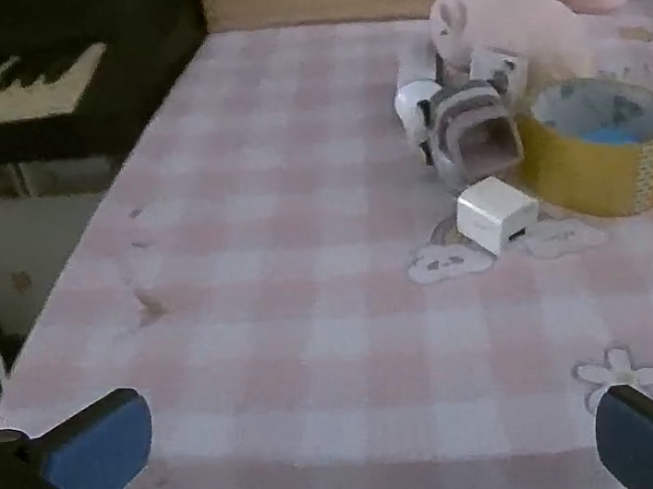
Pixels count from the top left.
Operator: If you need the shorter item, which of the white charger cube near x=495, y=213 or the yellow tape roll should you not choose?
Robot: the yellow tape roll
Operator: If a vertical line is drawn on the image halfway between the white charger cube near x=495, y=213 and the yellow tape roll, is the yellow tape roll to its right or left?
Robot: right
Operator: If the arm's fingers were set just wide enough for the white charger cube near x=495, y=213, would they be too narrow for the yellow tape roll?
Robot: yes
Operator: Hauling the white charger cube near x=495, y=213 over to the yellow tape roll, which side of the white charger cube near x=495, y=213 is the leading side, left or right?
Robot: right
Operator: Would you need to add to the grey striped small pouch's x-coordinate to reach the centre's x?
Robot: no
Operator: Tapping the grey striped small pouch on its right edge sends it which way, toward the centre or away from the centre of the image?
Robot: toward the centre
